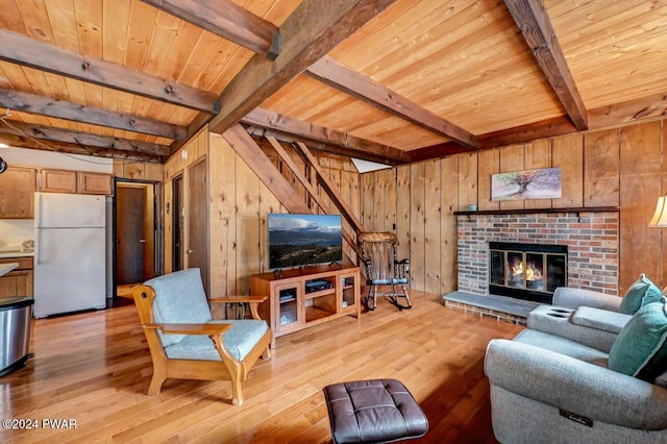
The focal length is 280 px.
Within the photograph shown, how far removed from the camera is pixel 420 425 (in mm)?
1252

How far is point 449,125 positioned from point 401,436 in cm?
339

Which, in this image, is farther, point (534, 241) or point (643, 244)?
point (534, 241)

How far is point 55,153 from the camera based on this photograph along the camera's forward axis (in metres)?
4.19

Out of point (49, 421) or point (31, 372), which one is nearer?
point (49, 421)

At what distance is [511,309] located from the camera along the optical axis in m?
3.45

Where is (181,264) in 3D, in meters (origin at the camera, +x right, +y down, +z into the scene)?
(-2.29, 0.64, 4.16)

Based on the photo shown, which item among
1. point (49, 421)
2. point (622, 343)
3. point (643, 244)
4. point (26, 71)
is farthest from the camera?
point (643, 244)

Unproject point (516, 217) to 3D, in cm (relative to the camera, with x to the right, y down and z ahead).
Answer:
(248, -6, 375)

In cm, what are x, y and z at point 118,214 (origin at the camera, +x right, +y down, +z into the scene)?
(-448, -16, 575)

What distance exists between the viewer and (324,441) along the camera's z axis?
5.23 ft

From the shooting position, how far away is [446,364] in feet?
8.00

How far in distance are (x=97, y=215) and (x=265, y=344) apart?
3.59m

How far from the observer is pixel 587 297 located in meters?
2.46

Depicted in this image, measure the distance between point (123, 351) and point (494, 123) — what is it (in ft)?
16.3

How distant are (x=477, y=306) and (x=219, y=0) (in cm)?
407

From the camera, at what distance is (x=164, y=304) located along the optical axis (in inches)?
82.8

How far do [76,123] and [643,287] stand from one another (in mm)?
5994

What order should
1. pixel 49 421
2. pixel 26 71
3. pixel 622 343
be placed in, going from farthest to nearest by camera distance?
pixel 26 71, pixel 49 421, pixel 622 343

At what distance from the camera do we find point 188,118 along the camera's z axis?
3436 millimetres

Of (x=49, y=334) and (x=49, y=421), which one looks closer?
(x=49, y=421)

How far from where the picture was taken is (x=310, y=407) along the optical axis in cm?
190

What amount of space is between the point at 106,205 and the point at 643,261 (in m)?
7.33
